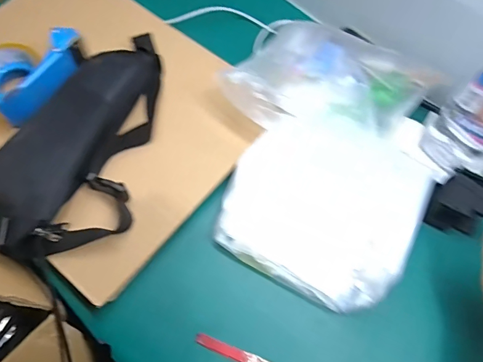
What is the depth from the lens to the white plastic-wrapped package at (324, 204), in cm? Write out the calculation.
Edges: (219, 213), (424, 211)
Actual size across the view: about 27.9 cm
Size in the image = sqrt((424 - 219)^2 + (213 - 211)^2) = 205 px
Focal length: about 400 px
Distance from the camera = focal length * actual size / size in the image = 400 * 27.9 / 205 = 54.4 cm
